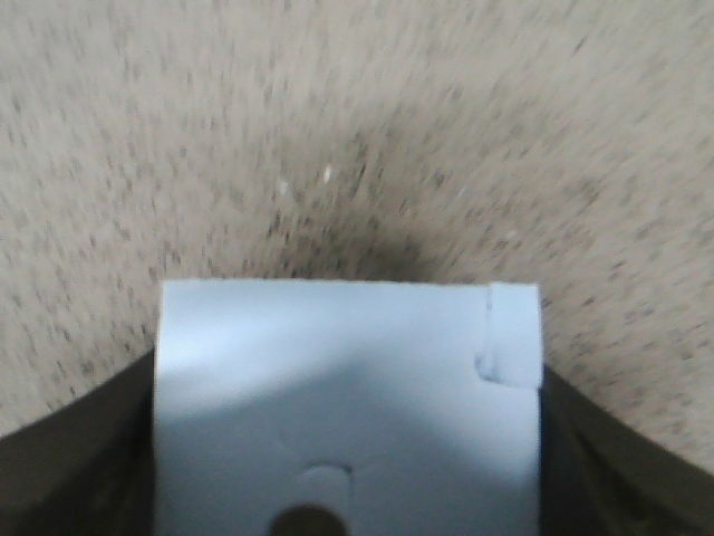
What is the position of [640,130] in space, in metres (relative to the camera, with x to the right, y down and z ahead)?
(0.099, -0.039, 0.193)

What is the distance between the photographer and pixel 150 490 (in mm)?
83

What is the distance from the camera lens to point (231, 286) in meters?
0.088

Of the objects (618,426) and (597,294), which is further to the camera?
(597,294)

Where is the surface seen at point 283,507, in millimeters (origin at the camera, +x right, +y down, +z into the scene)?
(-11, 40, 83)

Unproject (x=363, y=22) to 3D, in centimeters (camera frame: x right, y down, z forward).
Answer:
(0.2, -7.9, 19.7)

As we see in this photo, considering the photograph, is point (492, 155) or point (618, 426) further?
point (492, 155)

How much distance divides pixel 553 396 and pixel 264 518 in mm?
49

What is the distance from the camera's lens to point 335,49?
196 millimetres

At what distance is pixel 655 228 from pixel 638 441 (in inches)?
5.18

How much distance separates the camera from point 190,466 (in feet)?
0.273

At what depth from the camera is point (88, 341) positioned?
0.593 ft

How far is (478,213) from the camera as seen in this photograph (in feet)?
0.616

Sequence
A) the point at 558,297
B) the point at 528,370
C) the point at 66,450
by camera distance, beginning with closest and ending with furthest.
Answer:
the point at 66,450 → the point at 528,370 → the point at 558,297

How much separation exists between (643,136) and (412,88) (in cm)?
8.2

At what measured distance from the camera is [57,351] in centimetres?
18.0

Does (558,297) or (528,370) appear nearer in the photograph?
(528,370)

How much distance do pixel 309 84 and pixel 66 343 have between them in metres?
0.119

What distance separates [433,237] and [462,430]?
4.15 inches

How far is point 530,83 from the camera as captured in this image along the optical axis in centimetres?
19.5

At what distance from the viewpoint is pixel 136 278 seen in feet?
0.603

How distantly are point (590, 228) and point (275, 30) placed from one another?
0.130 meters

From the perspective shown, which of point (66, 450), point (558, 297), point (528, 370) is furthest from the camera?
point (558, 297)
